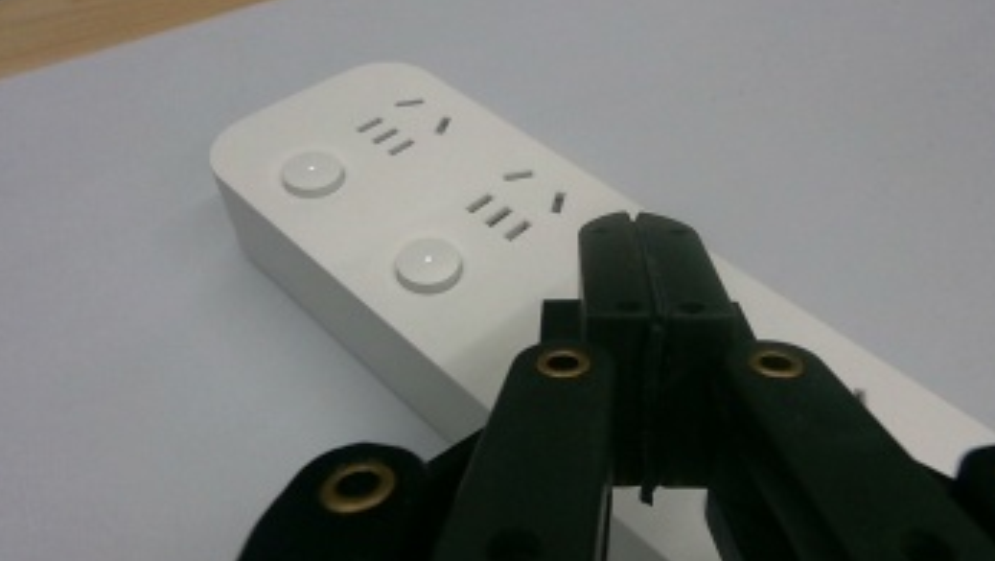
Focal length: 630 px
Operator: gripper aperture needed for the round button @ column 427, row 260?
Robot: 1.5 centimeters.
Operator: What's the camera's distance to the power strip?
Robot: 15.4 centimeters.
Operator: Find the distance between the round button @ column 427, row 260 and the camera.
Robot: 14.2 centimeters.
